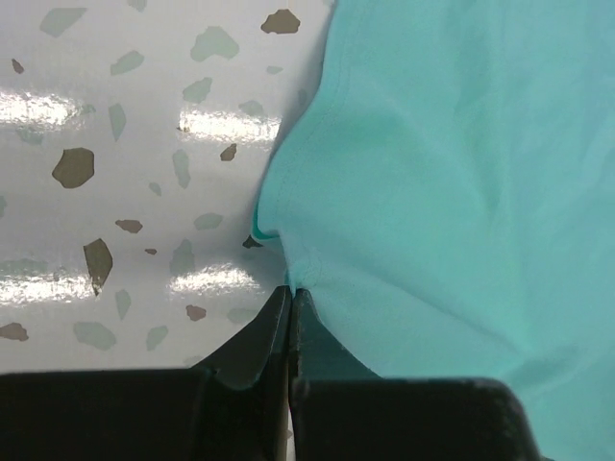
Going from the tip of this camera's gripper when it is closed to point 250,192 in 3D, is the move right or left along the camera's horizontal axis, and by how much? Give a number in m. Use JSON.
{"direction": "left", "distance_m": 0.025}

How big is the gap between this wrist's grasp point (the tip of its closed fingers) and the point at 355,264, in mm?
81

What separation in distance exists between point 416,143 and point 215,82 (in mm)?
118

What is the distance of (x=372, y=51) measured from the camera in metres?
0.20

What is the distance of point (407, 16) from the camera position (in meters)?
0.20

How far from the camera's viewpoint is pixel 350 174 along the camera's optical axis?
0.21 metres

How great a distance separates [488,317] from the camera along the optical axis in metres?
0.27

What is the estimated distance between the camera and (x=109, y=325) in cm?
18.2

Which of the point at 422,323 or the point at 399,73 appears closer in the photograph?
the point at 399,73

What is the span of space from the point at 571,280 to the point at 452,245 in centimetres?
13.1

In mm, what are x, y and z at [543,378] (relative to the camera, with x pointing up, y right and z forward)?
(-121, 191, 307)

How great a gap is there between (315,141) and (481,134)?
0.12 metres

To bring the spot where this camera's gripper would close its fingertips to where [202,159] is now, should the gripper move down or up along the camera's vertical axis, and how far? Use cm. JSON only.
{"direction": "up", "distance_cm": 6.0}

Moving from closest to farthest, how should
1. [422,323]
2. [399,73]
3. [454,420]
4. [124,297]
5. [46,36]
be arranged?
[454,420], [46,36], [124,297], [399,73], [422,323]

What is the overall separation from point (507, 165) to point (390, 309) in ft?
0.41

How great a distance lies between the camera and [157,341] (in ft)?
0.63

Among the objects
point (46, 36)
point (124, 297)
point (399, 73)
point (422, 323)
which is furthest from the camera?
point (422, 323)

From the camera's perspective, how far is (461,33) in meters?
0.22

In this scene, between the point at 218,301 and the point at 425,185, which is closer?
the point at 218,301

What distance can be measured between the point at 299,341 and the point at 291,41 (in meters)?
0.15

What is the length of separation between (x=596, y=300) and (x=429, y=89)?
0.24 meters

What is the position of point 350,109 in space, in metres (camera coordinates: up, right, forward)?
(0.066, 0.020, 0.200)

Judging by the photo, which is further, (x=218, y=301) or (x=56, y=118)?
(x=218, y=301)

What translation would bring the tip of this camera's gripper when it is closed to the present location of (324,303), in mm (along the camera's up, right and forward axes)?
(-16, 14, 72)

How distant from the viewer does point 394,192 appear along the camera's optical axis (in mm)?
224

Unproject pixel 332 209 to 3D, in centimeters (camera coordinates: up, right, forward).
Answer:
(1.3, 1.0, 21.0)

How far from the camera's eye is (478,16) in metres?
0.22
